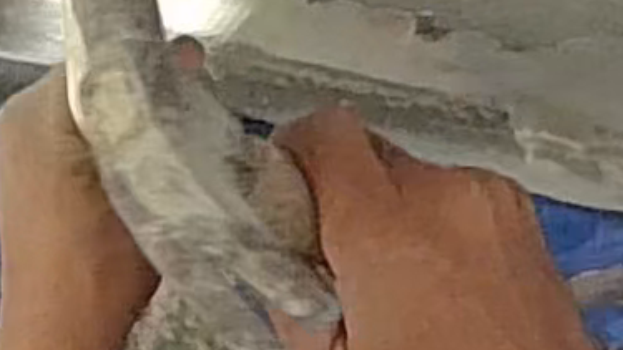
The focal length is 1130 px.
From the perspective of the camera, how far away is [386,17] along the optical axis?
0.499m

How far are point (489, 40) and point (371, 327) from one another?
20.9 centimetres

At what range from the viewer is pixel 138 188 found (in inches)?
11.24

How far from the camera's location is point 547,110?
22.98 inches

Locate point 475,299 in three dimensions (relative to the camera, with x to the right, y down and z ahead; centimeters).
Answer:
(4.8, 3.7, 33.8)

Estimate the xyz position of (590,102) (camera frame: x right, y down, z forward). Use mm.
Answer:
(134, -36, 562)

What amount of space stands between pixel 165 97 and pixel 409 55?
10.34 inches

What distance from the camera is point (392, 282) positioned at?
32.8cm

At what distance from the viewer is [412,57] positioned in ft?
1.779

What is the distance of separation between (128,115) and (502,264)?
0.417 ft

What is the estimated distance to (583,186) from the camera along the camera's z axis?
30.12 inches

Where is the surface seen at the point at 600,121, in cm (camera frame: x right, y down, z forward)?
(14.4, -2.7, 58.5)

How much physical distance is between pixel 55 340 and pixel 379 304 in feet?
0.434

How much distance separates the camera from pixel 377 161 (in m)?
0.342

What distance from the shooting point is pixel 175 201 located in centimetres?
28.4

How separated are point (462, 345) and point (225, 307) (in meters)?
0.083

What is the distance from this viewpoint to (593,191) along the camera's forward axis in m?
0.767
